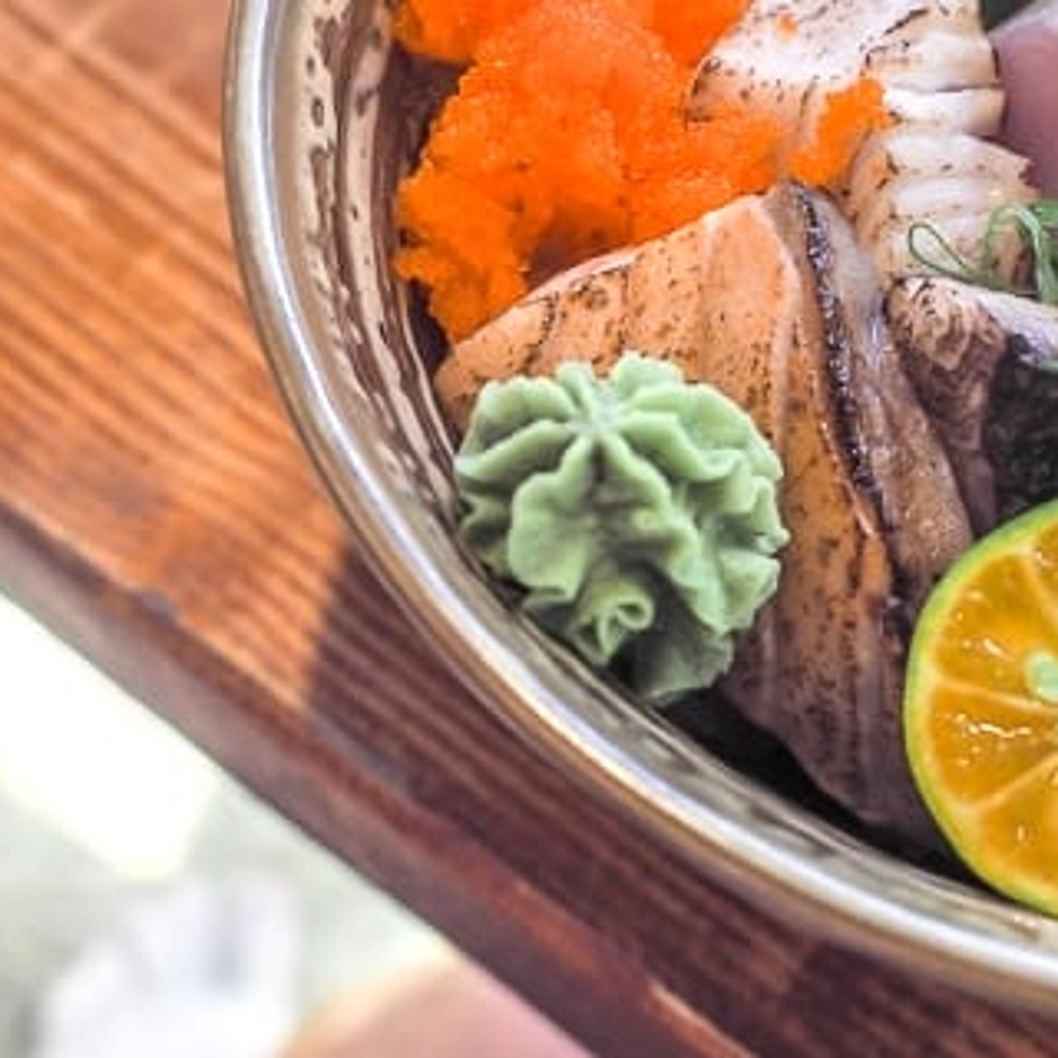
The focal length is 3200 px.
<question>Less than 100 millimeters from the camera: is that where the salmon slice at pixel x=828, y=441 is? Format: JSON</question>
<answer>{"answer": false}</answer>
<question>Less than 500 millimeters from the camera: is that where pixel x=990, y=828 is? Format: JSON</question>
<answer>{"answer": true}</answer>
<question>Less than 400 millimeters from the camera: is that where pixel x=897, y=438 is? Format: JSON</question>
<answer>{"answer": true}</answer>
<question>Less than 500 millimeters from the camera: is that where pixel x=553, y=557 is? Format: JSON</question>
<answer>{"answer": true}</answer>
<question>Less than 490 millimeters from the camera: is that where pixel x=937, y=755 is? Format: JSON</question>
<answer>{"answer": true}</answer>
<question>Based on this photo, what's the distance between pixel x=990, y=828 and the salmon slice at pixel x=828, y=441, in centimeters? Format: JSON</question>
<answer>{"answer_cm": 3}</answer>
